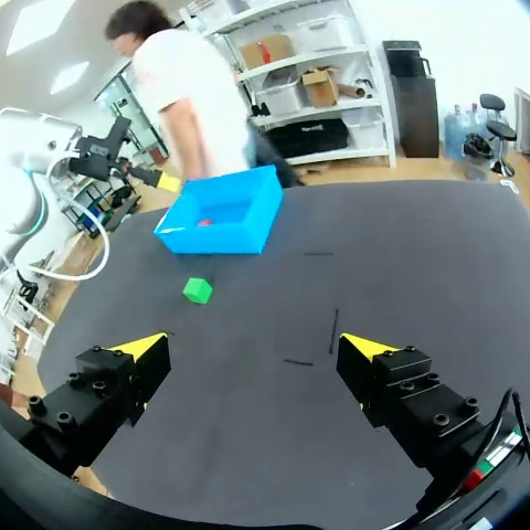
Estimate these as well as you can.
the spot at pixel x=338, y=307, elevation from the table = 0 inches
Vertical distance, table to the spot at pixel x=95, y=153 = 11 inches
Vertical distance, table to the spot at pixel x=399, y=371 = 7 inches
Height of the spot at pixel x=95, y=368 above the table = 9 inches
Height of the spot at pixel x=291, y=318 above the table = 0 inches
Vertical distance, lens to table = 10 inches
